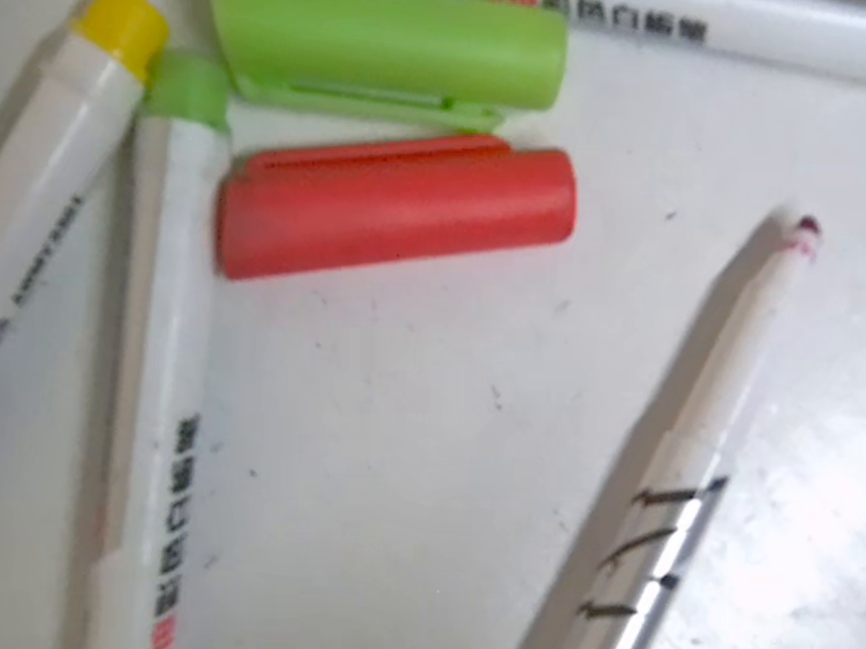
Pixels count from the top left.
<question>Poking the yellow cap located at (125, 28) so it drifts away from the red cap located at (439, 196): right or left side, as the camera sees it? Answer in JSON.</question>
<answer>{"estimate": "right"}</answer>
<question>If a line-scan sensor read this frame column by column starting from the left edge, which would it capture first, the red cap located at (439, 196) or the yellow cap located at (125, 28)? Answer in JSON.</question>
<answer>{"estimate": "the yellow cap"}</answer>
